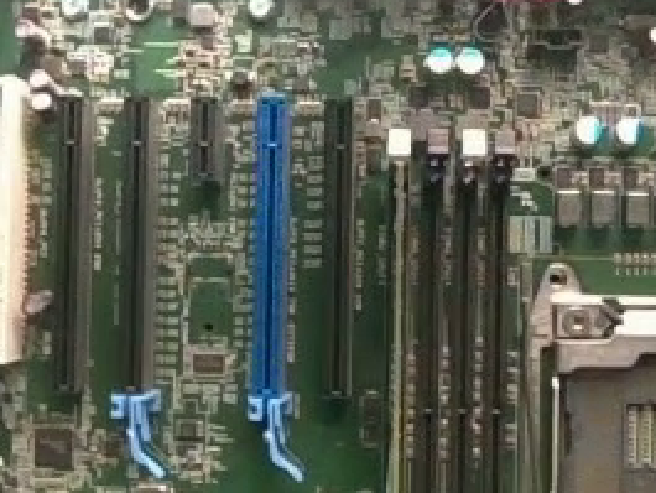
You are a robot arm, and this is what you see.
In camera coordinates, the spot at pixel <389, 239> has a depth of 0.302m.
Judging by eye, the spot at pixel <550, 196> is 0.298m from the camera.
Relative to the camera, the spot at pixel <330, 479> sits at a depth of 0.301m.
The direct distance between the spot at pixel <550, 196> and the spot at pixel <347, 362> works out to 0.081m.
The segment joining the spot at pixel <496, 345> and the spot at pixel <337, 357> has a length of 0.049m.
